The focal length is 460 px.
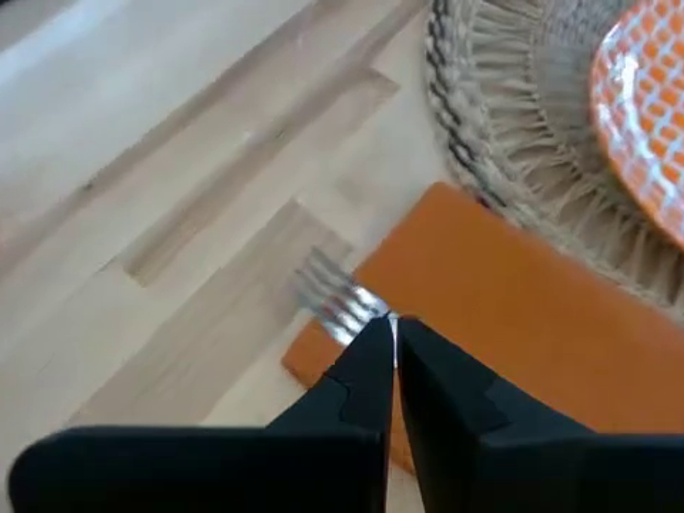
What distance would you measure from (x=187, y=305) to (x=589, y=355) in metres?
0.185

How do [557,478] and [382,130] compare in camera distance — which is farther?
[382,130]

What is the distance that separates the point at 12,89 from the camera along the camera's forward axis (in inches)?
10.08

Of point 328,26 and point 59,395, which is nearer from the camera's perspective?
point 59,395

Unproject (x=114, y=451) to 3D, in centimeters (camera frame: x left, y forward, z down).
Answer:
(1.8, 3.5, 1.5)

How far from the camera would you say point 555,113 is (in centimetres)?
27.0

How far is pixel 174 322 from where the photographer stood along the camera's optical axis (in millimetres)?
211

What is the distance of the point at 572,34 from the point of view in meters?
0.299

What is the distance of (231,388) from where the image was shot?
0.202m

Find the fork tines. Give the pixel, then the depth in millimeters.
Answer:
(338, 291), 222 millimeters

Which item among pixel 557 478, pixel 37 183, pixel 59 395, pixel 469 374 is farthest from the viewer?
pixel 37 183

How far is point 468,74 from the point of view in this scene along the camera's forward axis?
0.912 feet

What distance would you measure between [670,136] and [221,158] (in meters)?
0.244

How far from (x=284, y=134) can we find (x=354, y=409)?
216 millimetres

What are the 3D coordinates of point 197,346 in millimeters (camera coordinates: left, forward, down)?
(65, 208, 41)

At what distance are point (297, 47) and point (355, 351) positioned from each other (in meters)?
0.248

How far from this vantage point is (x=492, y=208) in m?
0.243

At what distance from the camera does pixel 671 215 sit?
226 millimetres
